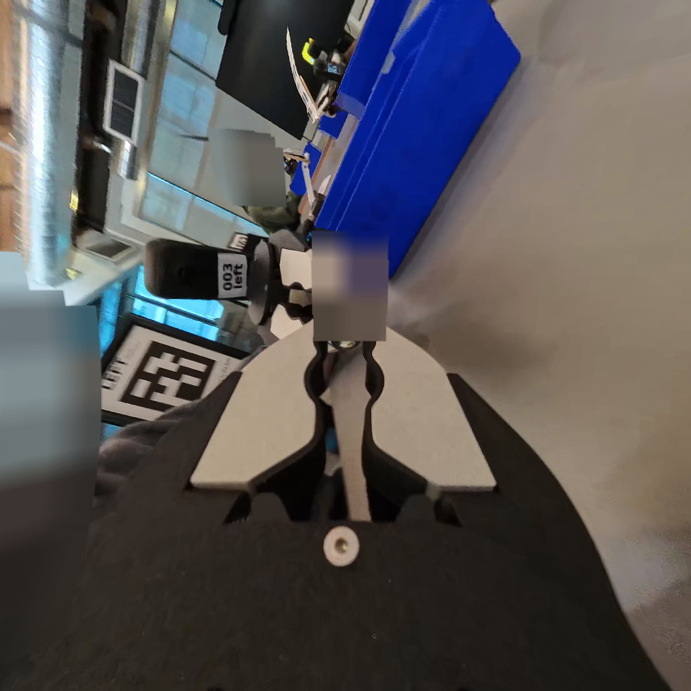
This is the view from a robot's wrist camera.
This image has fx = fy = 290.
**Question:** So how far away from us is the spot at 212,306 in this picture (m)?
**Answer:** 4.670

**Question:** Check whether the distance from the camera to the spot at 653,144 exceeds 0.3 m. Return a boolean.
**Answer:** False

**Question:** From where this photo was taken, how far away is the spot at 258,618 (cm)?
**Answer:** 4.1

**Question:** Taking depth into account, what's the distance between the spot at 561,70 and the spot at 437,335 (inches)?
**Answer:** 9.8

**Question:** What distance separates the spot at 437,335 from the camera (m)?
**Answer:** 0.278

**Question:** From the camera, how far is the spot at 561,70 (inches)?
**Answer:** 9.8

